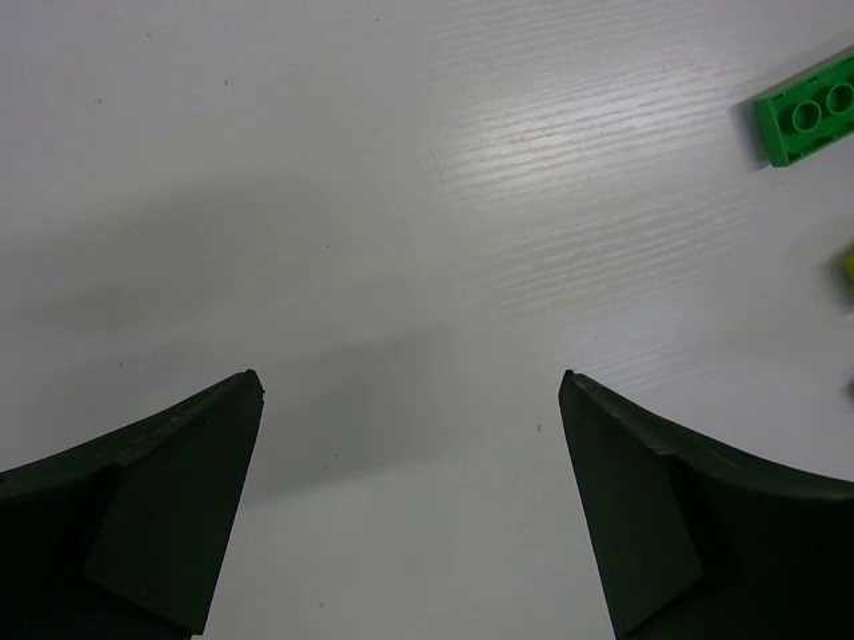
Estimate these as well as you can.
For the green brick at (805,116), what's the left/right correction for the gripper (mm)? 172 mm right
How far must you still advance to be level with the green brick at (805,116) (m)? 0.13 m
